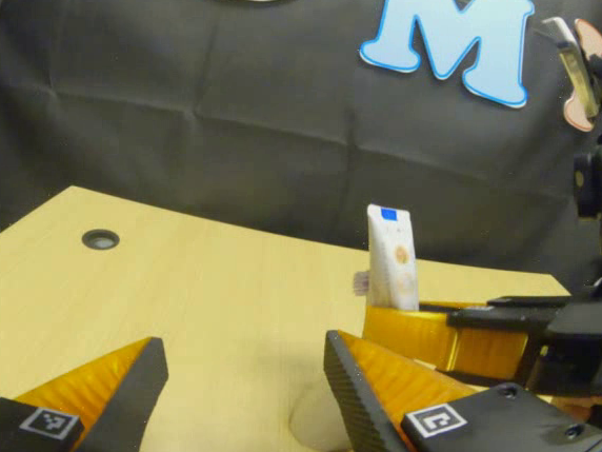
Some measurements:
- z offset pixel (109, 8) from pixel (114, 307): 9.5 cm
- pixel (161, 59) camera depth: 52.3 cm
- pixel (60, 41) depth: 47.0 cm
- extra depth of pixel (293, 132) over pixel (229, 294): 15.4 cm
